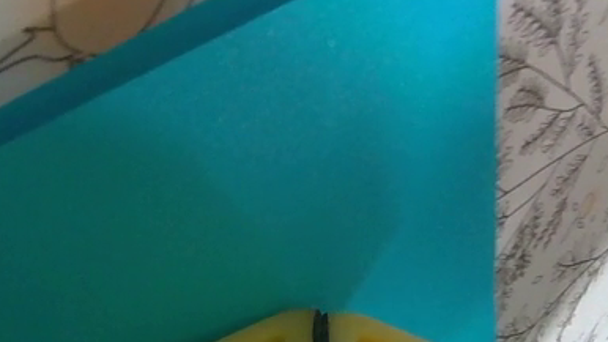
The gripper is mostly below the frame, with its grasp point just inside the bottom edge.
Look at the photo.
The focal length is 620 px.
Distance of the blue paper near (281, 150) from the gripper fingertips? 3.4 cm away.
